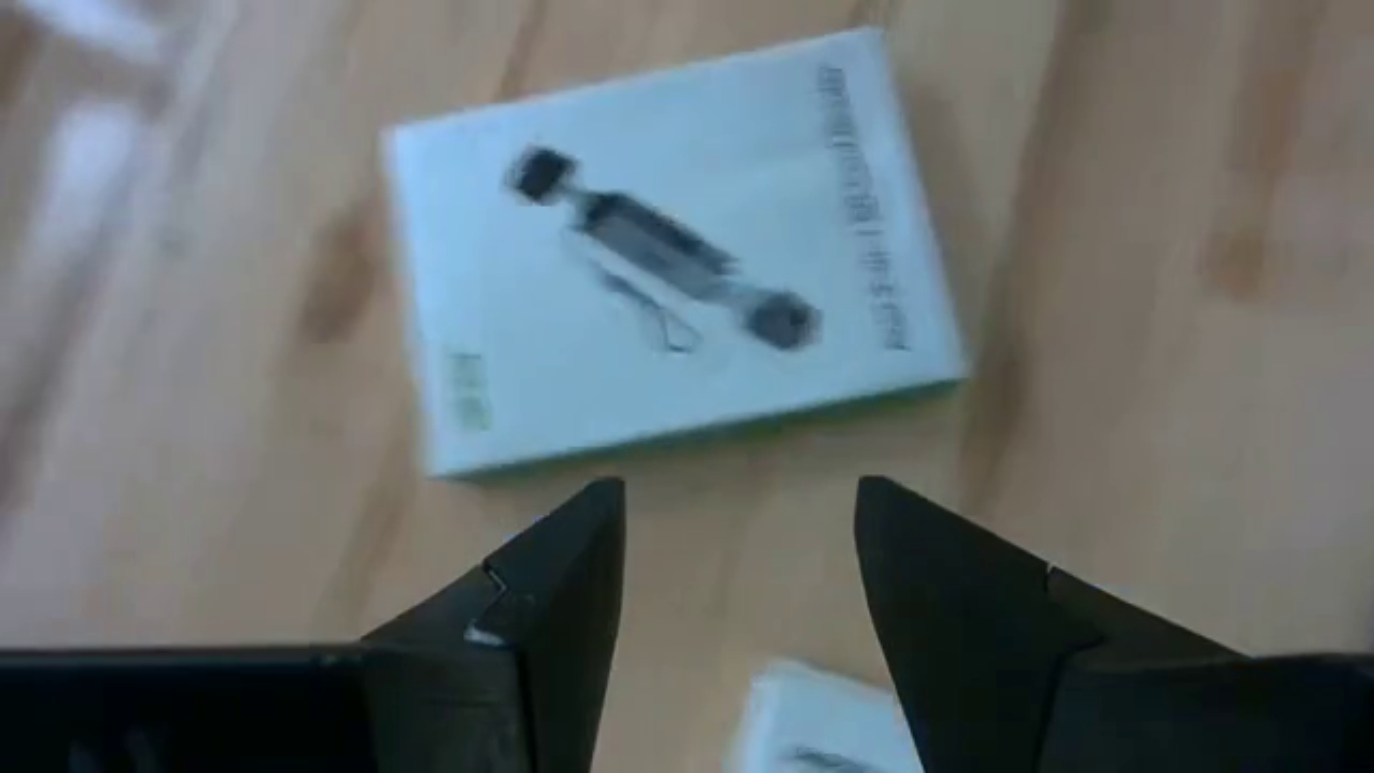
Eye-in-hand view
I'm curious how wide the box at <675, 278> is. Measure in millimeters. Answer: 118 mm
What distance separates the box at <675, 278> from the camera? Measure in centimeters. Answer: 15.3 cm
